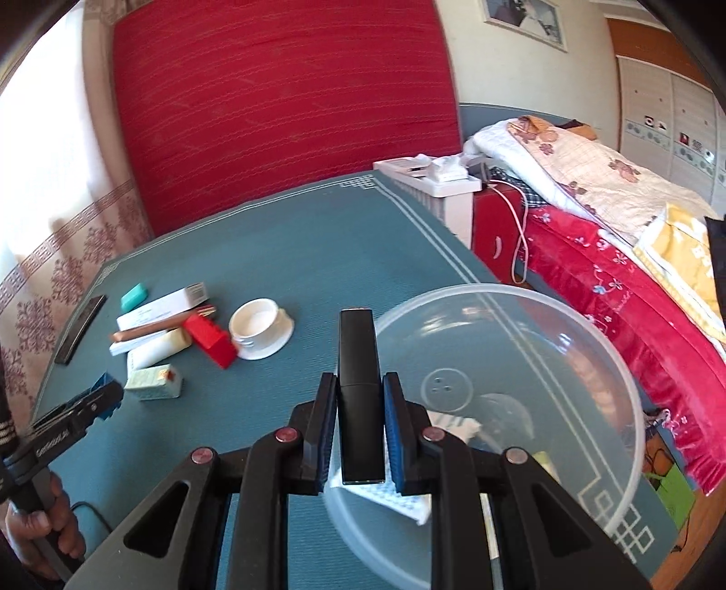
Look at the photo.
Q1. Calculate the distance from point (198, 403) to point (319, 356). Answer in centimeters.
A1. 12.2

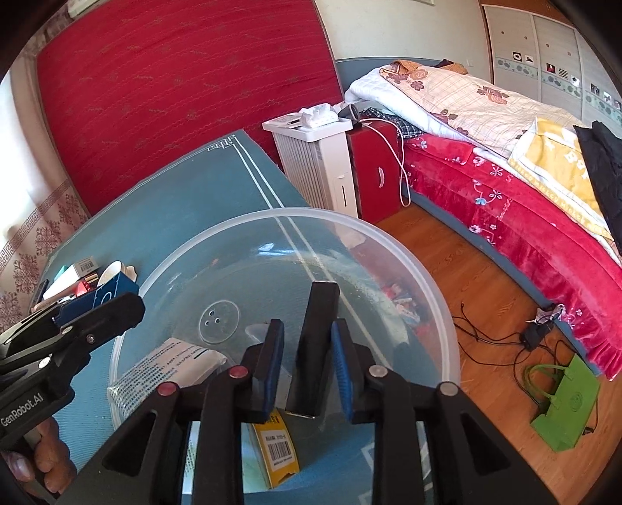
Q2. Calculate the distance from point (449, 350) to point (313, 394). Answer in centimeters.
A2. 7.0

